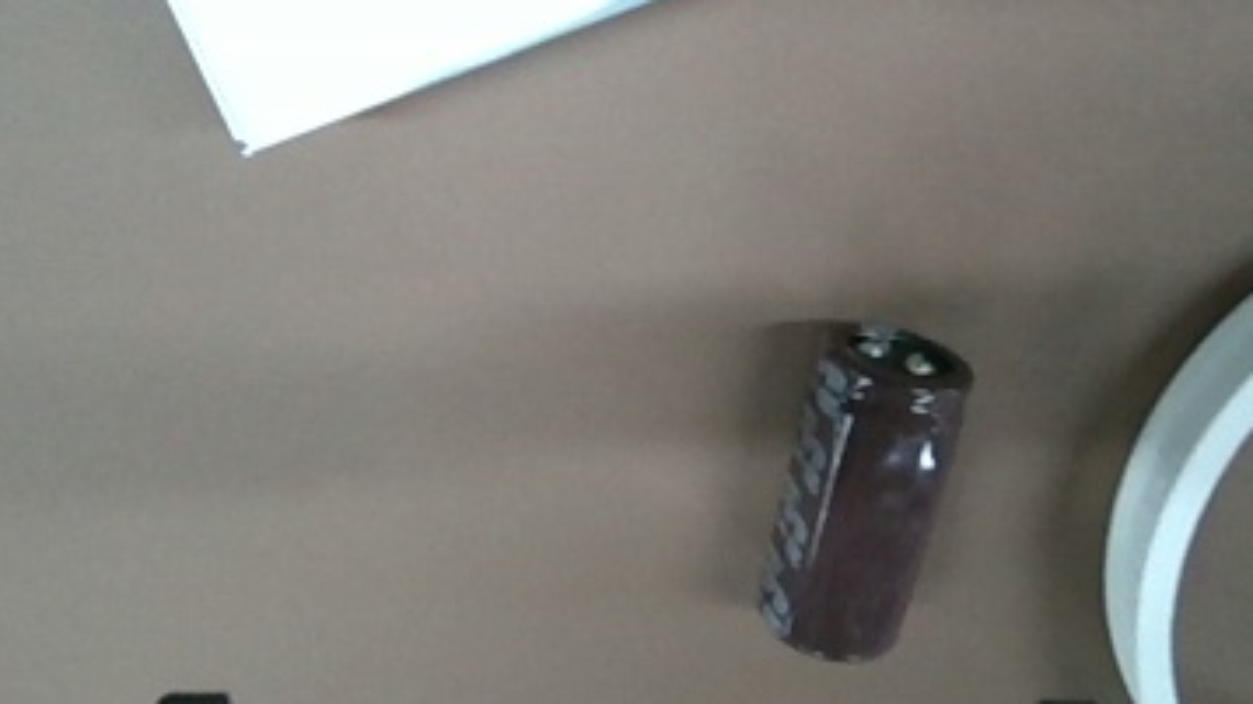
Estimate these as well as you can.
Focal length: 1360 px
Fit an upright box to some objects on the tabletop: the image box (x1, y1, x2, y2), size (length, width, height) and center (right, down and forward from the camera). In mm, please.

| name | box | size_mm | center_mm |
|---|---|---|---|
| brown cylindrical capacitor | [760, 326, 973, 662] | [63, 29, 27] | [46, 26, 271] |

